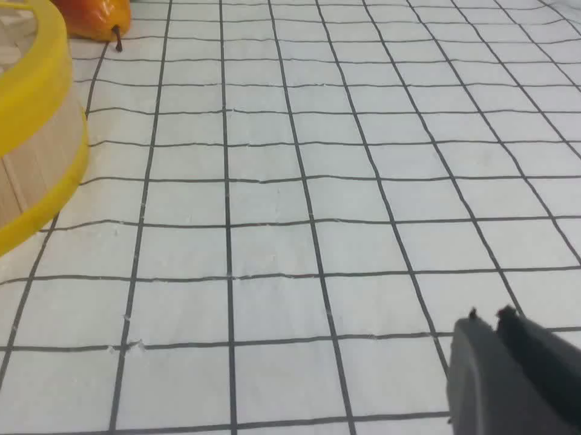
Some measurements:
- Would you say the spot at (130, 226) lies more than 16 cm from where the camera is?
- Yes
